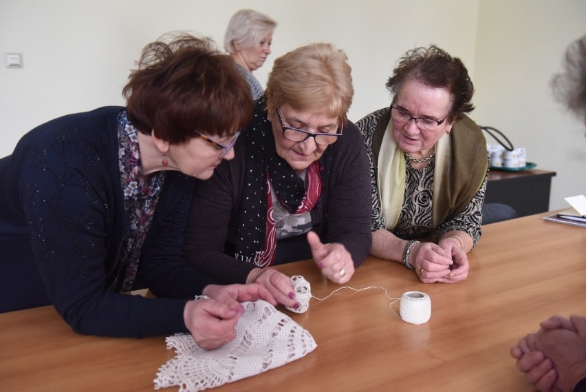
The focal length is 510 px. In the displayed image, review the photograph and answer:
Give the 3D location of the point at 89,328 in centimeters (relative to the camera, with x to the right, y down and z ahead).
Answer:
(-44, 29, 110)

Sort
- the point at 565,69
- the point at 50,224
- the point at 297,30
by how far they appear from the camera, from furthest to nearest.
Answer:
the point at 297,30, the point at 50,224, the point at 565,69

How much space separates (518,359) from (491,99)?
4.35 meters

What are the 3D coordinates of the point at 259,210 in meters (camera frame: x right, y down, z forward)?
(-0.10, 0.04, 1.58)

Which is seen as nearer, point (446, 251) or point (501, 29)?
point (446, 251)

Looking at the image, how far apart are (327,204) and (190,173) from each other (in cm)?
56

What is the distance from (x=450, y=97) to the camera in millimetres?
1655

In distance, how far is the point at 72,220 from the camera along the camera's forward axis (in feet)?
3.52

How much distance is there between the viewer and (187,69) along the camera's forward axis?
3.70 feet

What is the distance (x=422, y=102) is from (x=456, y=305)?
2.20 feet

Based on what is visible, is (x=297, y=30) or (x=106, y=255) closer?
(x=106, y=255)

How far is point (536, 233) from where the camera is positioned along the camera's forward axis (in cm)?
191

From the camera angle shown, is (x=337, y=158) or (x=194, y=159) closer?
(x=194, y=159)

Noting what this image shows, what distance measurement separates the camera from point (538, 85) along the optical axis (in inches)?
173

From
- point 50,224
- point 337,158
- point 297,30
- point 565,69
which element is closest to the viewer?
point 565,69

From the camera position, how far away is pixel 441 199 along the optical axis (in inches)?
71.5

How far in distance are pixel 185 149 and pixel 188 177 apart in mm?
257

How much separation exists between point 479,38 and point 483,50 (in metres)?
0.15

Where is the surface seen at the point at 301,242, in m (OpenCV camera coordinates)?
(0.03, 0.16, 1.78)

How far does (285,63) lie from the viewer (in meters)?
1.42

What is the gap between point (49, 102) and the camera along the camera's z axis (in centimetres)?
346

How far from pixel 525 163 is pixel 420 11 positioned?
1991mm

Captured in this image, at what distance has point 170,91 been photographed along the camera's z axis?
3.64 feet
